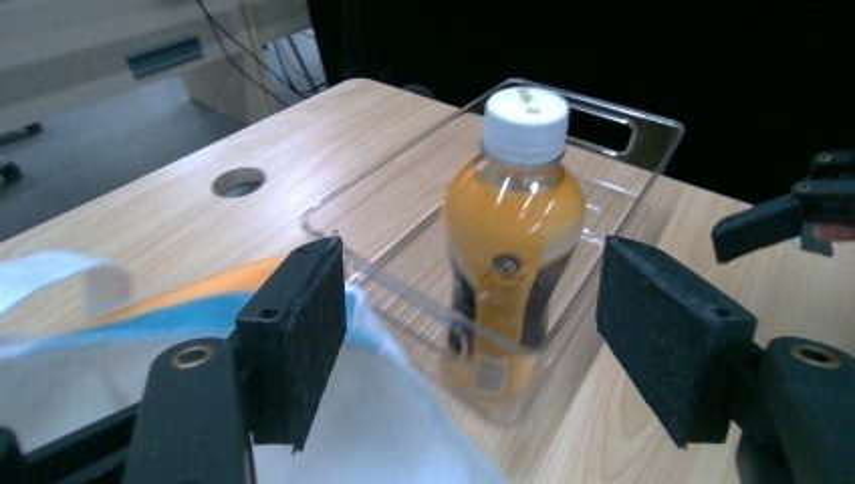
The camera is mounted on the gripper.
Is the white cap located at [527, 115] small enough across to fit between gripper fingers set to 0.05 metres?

yes

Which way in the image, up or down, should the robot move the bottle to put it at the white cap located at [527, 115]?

up

